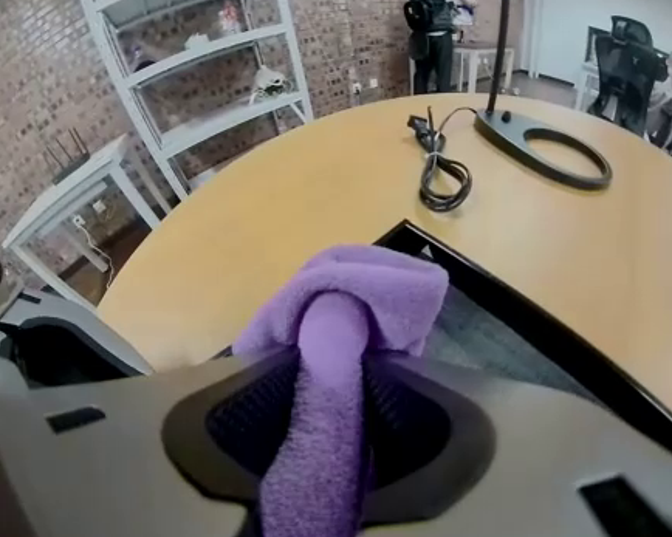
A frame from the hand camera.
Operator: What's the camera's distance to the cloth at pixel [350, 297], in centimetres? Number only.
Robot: 9.7
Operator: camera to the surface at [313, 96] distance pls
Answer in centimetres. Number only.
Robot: 169.2
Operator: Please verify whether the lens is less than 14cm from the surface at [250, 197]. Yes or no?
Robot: No
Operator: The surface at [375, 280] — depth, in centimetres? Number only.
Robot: 9.6
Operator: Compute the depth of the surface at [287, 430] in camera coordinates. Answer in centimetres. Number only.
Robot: 9.9
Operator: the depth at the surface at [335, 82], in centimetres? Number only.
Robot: 169.4
